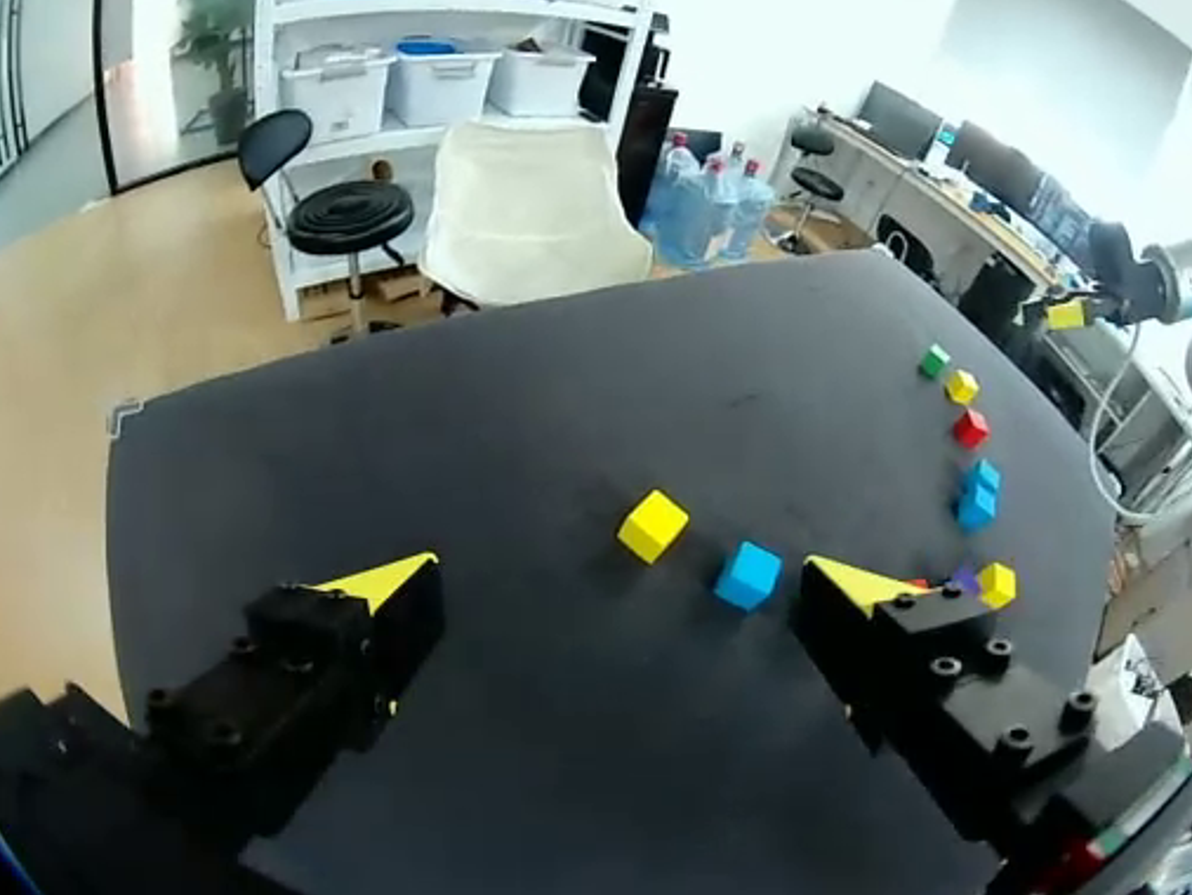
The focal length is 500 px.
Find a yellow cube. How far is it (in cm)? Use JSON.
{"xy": [656, 524], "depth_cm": 30.2}
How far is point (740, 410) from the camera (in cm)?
43.8
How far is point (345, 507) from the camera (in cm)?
28.2
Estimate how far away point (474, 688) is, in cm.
22.8
